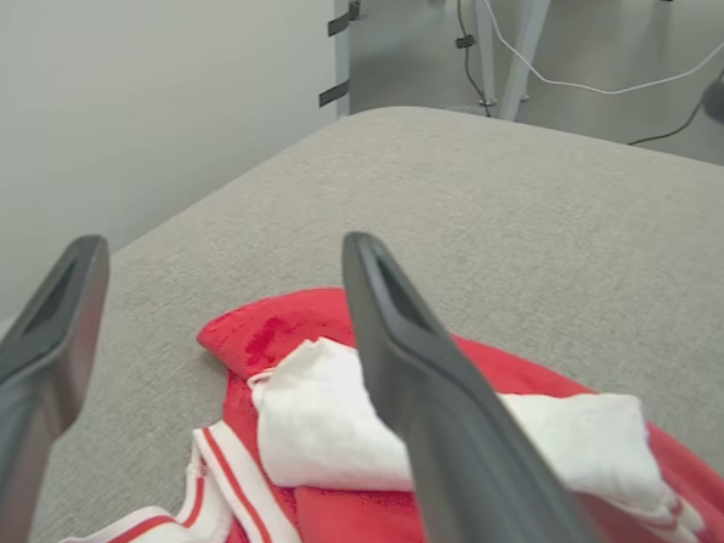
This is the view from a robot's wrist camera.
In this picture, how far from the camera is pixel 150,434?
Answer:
0.279 meters.
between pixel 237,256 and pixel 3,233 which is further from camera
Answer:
Pixel 3,233.
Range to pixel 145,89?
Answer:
0.567 meters.
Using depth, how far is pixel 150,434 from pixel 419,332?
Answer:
0.231 meters.
